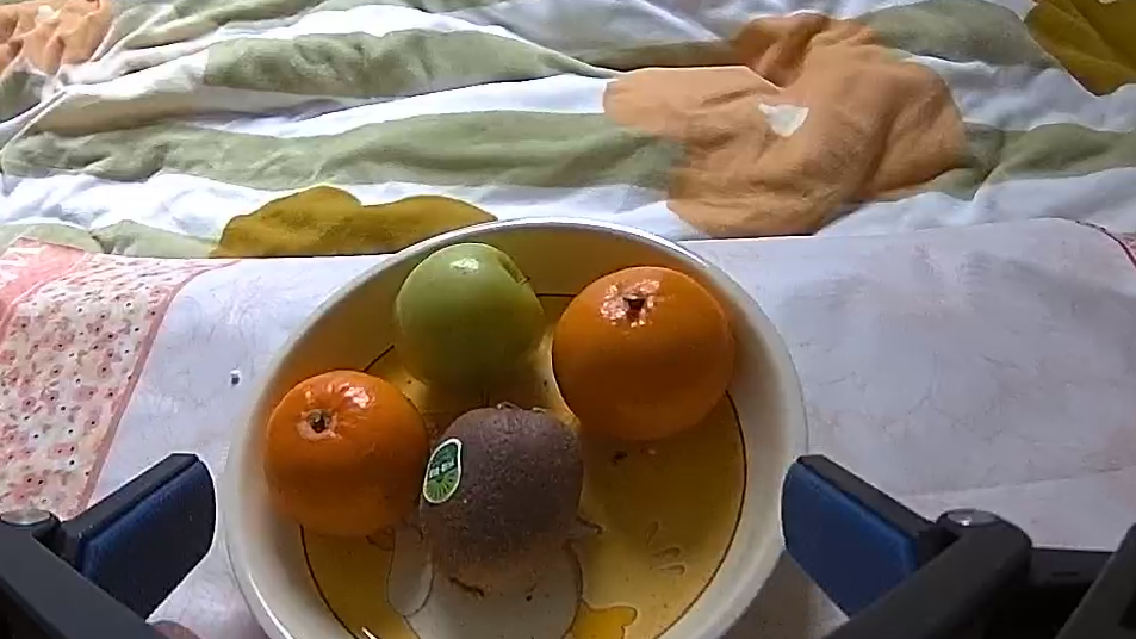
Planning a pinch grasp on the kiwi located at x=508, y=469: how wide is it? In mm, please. 50 millimeters
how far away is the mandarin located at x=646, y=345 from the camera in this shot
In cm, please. 28.5 centimeters
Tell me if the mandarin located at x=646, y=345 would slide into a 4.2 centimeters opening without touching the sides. no
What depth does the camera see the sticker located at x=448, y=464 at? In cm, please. 27.9 centimeters
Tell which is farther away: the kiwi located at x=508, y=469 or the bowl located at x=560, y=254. the bowl
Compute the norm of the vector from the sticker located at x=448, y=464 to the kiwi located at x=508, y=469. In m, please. 0.021 meters
